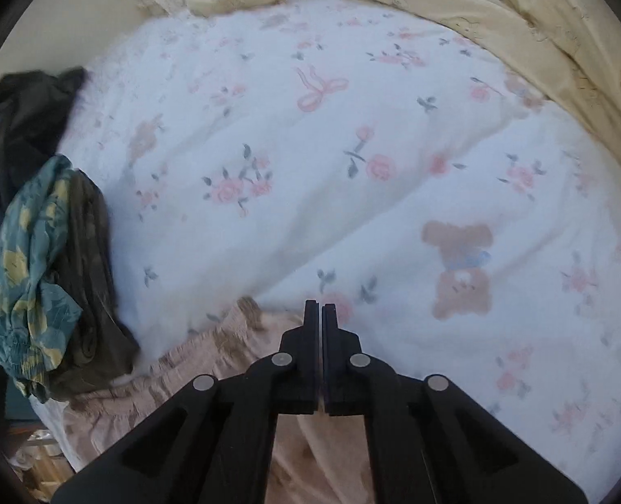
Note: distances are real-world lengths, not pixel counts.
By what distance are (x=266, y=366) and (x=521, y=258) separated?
16.5 centimetres

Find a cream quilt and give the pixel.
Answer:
[541,38]

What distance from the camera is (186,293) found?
0.161 meters

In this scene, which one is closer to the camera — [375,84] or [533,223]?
[533,223]

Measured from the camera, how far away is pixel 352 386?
71 mm

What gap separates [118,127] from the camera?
25.0cm

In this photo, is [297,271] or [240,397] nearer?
[240,397]

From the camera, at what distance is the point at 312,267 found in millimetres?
149

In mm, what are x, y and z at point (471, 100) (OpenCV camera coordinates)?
(139, -131, 154)

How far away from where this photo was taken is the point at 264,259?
0.155 meters

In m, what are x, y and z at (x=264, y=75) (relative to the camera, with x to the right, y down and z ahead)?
(-0.046, -0.174, 0.200)

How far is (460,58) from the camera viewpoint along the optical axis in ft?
0.543

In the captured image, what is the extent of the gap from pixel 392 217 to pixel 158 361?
0.200 meters

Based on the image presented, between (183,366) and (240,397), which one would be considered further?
(183,366)

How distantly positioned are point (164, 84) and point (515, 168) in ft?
1.357

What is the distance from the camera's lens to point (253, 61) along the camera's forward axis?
0.213 m

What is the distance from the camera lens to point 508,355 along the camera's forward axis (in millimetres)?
112

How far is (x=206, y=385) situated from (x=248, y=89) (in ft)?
0.784

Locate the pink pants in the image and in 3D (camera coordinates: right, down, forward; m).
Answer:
[219,352], at (-0.057, 0.063, 0.141)
